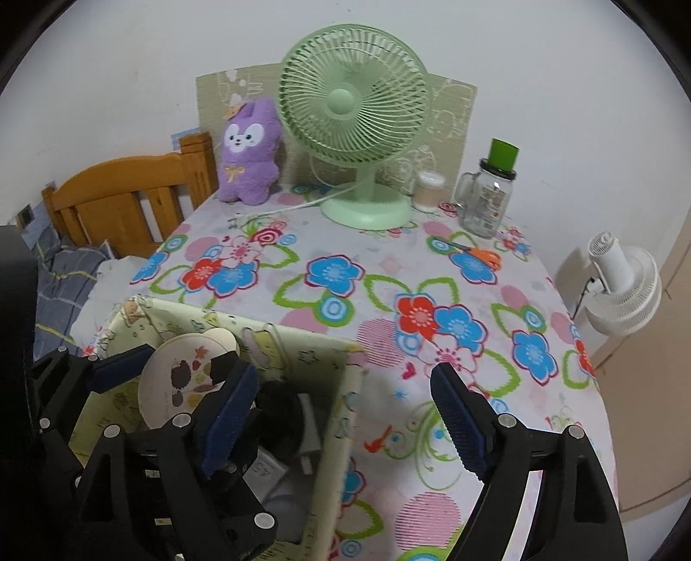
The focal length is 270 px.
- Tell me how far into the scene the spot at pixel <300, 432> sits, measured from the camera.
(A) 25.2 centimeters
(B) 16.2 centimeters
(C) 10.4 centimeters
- B
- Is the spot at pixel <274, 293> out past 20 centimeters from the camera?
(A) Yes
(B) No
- A
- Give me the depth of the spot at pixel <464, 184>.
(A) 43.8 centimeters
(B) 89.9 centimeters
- A
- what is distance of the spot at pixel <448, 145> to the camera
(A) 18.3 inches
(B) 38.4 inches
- A
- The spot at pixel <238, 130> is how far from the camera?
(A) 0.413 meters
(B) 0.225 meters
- A
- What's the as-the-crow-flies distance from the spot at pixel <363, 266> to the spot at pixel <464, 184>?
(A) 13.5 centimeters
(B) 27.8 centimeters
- B
